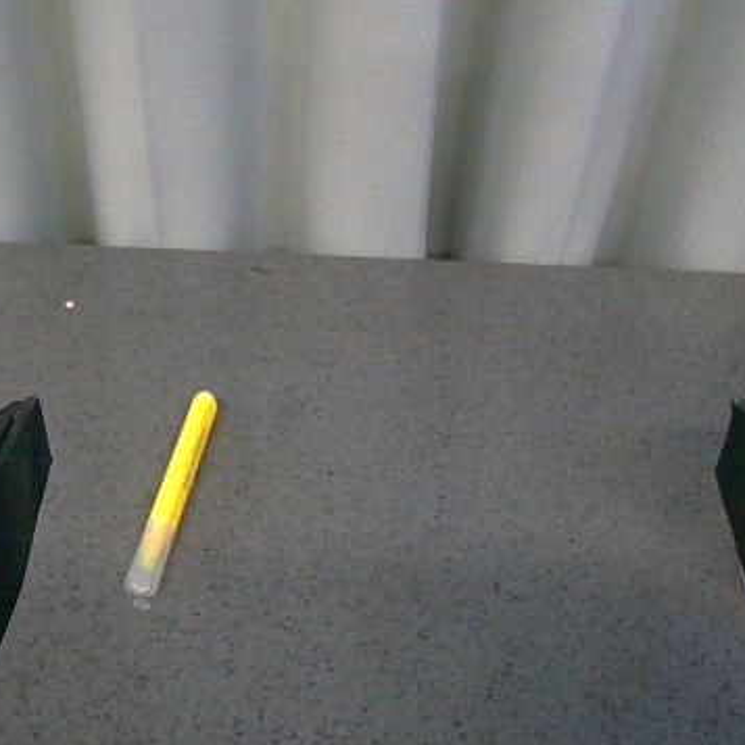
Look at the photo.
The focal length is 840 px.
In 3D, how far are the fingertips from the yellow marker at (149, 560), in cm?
33.5 cm
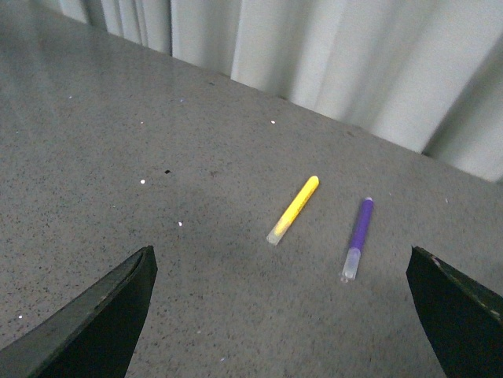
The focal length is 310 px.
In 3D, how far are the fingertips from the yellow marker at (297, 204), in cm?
32.8 cm
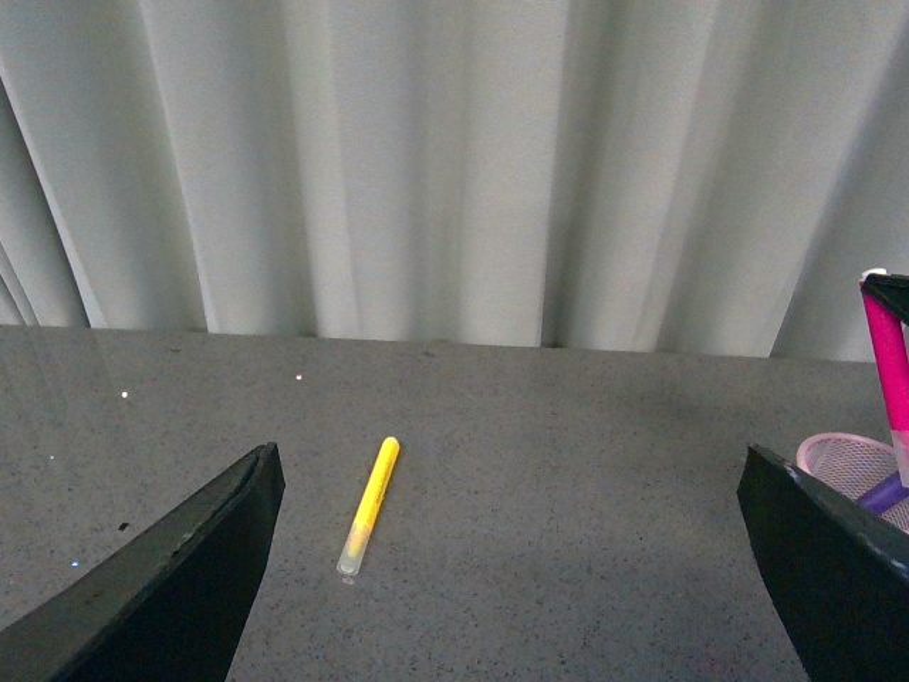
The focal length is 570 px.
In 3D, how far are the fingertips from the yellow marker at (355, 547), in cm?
33.6 cm
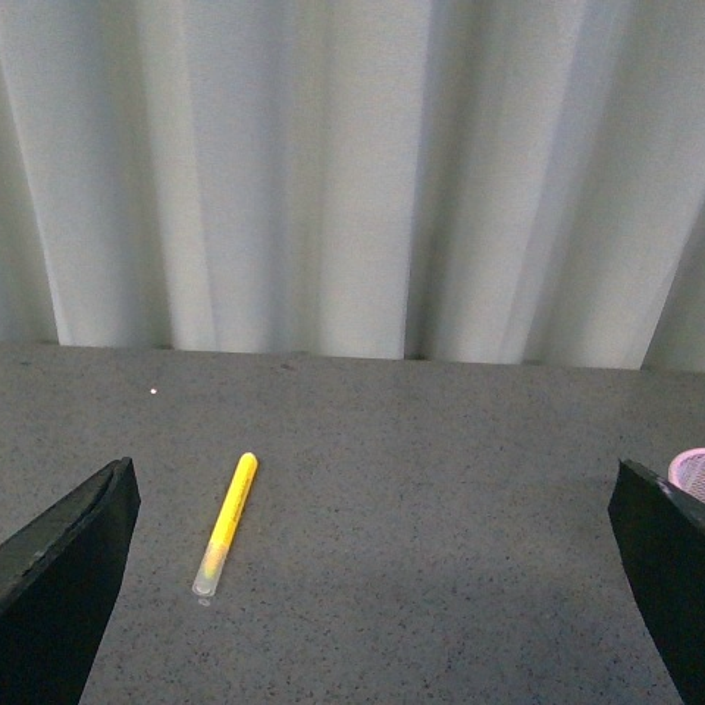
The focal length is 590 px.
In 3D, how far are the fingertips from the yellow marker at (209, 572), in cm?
33.4 cm
